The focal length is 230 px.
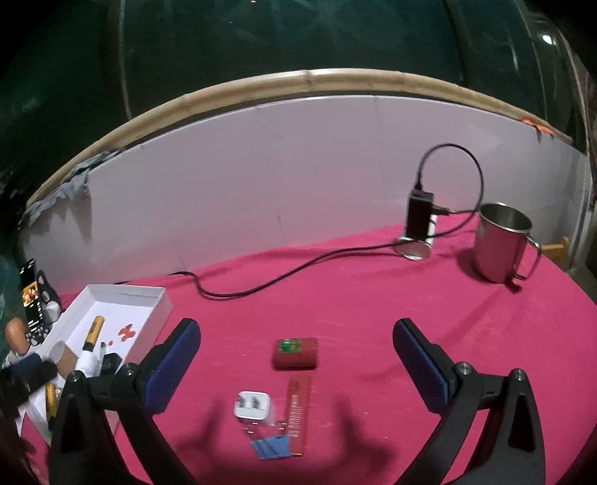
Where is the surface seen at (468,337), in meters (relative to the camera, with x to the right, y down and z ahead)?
(0.189, 0.094, 0.186)

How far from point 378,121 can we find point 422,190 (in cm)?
14.3

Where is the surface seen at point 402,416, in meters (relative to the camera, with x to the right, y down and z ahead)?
(0.091, 0.141, 0.143)

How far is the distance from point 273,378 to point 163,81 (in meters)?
0.607

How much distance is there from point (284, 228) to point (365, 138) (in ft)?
0.677

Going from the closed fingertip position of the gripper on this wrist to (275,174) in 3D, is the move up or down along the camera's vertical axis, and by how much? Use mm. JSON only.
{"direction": "up", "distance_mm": 157}

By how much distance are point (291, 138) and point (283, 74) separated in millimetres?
123

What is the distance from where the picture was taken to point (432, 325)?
21.5cm

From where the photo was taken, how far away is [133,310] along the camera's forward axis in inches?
12.28

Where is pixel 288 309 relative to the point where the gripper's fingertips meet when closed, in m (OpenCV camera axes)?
(-0.010, 0.036, 0.154)

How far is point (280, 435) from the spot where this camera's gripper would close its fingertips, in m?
0.108

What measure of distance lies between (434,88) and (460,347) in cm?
48.8

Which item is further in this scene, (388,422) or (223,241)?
(223,241)

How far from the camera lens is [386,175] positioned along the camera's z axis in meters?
0.370

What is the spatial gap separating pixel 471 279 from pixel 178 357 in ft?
1.124

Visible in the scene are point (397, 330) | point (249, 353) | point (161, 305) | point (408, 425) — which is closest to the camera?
point (397, 330)

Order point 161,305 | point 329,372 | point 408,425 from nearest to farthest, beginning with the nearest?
1. point 408,425
2. point 329,372
3. point 161,305

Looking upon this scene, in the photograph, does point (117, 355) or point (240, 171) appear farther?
point (240, 171)

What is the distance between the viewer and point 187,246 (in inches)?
14.85

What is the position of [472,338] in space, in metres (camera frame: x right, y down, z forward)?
(0.192, 0.095, 0.182)

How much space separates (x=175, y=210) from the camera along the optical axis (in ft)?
1.126

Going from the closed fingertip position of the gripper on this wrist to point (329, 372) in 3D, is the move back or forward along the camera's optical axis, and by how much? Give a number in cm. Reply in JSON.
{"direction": "forward", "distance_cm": 7.0}

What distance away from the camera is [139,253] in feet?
1.198

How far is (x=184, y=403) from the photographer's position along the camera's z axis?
0.180 metres

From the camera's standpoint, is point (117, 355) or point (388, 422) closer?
point (388, 422)

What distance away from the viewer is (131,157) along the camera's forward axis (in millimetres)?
284

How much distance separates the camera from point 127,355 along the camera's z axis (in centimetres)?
19.2
